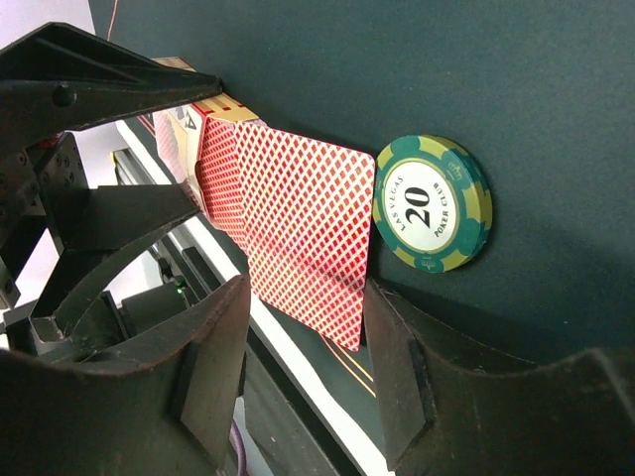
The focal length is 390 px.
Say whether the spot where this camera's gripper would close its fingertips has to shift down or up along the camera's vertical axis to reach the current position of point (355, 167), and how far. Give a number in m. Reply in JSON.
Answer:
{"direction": "up", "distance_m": 0.041}

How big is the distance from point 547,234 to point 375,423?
12.8 centimetres

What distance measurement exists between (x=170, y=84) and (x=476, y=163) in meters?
0.149

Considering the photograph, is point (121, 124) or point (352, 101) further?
point (121, 124)

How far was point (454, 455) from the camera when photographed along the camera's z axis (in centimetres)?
6.2

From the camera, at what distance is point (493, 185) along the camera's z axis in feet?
0.319

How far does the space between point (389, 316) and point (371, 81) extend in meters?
0.071

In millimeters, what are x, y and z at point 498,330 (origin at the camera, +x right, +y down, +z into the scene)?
(52, 26, 109)

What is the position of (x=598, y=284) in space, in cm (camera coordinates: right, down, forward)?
(6.2, 1.0, 8.4)

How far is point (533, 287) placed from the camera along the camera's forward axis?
97 millimetres

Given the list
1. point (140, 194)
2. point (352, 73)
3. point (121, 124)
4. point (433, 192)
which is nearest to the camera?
point (433, 192)

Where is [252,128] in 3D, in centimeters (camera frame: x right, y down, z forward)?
(-2.5, -4.3, 15.5)

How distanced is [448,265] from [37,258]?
0.652 metres

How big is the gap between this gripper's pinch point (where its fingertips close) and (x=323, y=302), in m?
0.019

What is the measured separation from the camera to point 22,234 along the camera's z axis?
0.188m

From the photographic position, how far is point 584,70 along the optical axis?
75mm

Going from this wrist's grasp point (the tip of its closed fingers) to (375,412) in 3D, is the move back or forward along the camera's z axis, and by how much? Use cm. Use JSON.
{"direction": "forward", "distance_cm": 2.8}

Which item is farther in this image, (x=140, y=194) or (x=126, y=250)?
(x=140, y=194)

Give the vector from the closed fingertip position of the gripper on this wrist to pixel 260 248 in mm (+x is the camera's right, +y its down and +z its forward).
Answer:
(-22, -13, 32)

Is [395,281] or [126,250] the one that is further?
[126,250]

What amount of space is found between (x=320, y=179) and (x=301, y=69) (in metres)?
0.044

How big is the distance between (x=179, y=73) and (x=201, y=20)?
37 mm

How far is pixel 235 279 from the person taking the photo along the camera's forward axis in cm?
13.9

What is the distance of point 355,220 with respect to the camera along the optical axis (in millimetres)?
135

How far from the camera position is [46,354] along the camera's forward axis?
0.976 ft

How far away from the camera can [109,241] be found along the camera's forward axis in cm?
20.5

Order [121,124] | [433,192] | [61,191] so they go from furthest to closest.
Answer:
[121,124], [61,191], [433,192]
